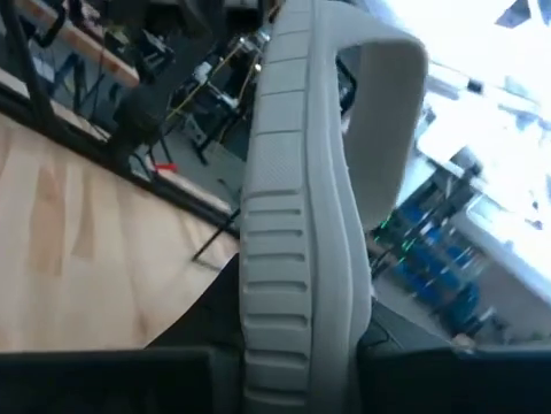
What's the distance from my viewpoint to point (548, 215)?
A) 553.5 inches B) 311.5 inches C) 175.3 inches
C
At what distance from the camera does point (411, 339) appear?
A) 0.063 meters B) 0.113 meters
A
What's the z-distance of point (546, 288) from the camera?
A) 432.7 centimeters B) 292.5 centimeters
A
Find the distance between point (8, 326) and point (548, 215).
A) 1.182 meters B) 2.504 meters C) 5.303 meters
C
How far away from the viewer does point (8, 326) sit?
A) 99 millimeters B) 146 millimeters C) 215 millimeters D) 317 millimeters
D
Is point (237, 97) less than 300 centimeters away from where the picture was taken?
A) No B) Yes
A
